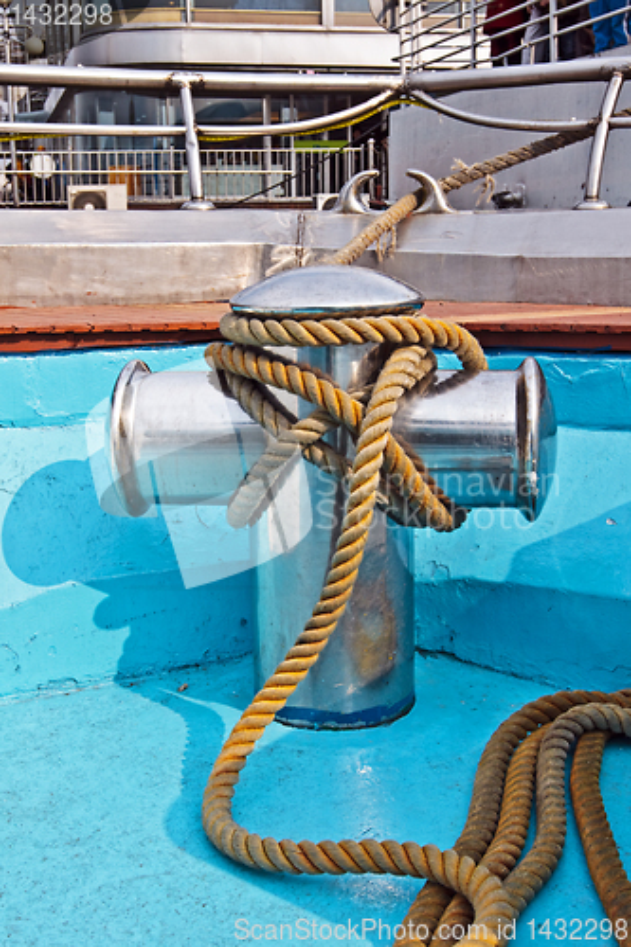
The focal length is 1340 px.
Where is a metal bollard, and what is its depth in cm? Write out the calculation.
Location: (224, 446)
Opposite edges: (110, 438), (531, 518)
Apparent size = sqrt((531 - 110)^2 + (518 - 438)^2) = 429 px
Real size ≈ 47.9 cm
Depth = focal length * real size / apparent size = 1340 * 47.9 / 429 = 149.6 cm
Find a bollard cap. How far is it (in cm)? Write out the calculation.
Location: (326, 294)
Opposite edges: (234, 296), (417, 292)
Apparent size = sqrt((417 - 234)^2 + (296 - 292)^2) = 183 px
Real size ≈ 19.6 cm
Depth = focal length * real size / apparent size = 1340 * 19.6 / 183 = 143.5 cm
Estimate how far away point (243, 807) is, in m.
1.437
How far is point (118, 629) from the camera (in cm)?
173.3
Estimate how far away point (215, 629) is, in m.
1.788
